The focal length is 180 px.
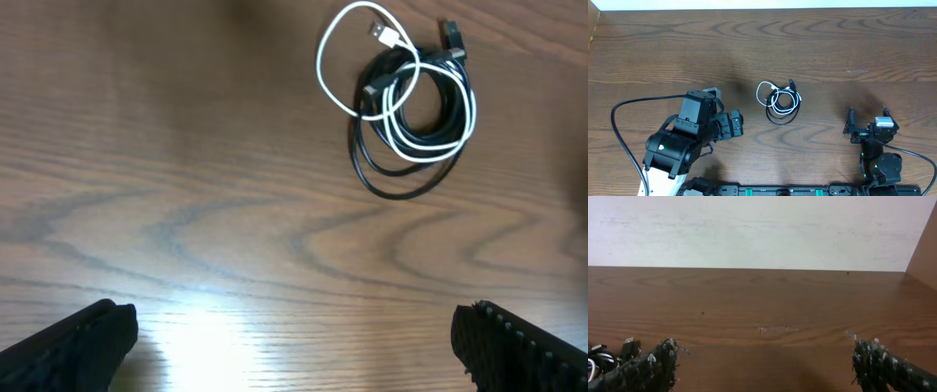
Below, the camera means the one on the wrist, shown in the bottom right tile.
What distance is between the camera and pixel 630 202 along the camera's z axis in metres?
0.500

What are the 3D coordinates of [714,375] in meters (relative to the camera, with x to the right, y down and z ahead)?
(-0.072, 0.123, 0.269)

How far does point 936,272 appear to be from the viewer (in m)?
0.549

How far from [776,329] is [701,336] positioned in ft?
0.474

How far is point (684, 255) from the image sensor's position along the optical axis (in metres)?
0.583

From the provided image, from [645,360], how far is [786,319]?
333mm

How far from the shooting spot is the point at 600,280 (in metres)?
0.502

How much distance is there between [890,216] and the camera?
0.554 m

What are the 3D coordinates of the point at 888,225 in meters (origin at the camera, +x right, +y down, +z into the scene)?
(0.402, -0.219, 0.566)

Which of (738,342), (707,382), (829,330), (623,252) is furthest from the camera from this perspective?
(623,252)

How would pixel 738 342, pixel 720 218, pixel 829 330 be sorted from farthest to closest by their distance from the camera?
pixel 720 218, pixel 829 330, pixel 738 342

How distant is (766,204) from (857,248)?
1.101ft

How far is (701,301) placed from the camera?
438 mm

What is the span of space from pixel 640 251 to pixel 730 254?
290 millimetres

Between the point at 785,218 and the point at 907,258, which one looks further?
the point at 907,258

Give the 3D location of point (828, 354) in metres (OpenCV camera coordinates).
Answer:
(0.114, 0.105, 0.314)

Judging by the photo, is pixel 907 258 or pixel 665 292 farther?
pixel 907 258

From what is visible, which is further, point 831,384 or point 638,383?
point 831,384

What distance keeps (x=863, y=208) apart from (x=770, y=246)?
302 millimetres

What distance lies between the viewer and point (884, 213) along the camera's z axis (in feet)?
1.803

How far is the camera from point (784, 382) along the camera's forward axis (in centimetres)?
26.4

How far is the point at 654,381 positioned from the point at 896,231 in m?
0.736

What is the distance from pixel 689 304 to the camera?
42.0cm
